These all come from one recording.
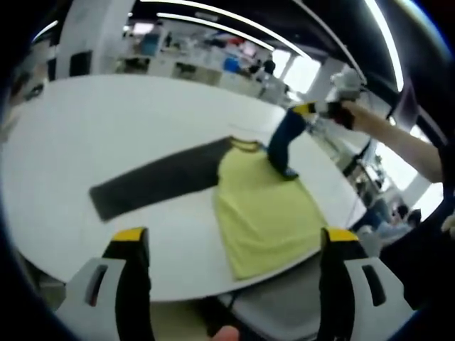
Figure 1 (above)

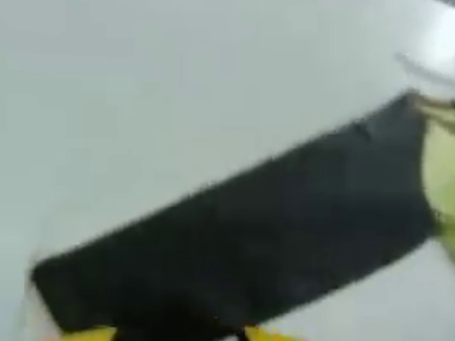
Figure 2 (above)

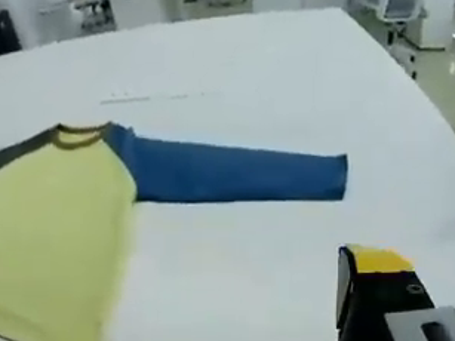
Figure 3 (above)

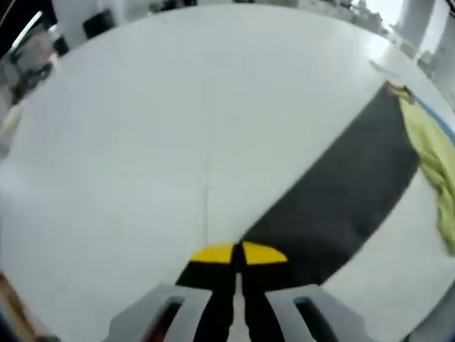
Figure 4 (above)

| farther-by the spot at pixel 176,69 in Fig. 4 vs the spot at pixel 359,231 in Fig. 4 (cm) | 13.7 |
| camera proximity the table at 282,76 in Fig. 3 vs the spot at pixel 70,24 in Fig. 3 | table at 282,76 in Fig. 3 |
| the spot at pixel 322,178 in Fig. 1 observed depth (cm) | 64.0 |
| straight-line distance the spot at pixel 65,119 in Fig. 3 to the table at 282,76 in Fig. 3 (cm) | 50.4 |
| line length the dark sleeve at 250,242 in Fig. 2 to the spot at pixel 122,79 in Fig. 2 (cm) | 19.3 |
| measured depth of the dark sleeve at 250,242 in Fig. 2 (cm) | 25.3 |
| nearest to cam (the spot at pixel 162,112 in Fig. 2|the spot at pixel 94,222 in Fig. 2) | spot at pixel 94,222 in Fig. 2 |
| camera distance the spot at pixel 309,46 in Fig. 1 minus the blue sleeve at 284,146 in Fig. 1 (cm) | 341.0 |
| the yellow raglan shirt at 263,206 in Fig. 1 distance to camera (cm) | 37.8 |
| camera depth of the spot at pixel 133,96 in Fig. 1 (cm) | 52.9 |
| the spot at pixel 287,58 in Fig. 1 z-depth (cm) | 483.6 |
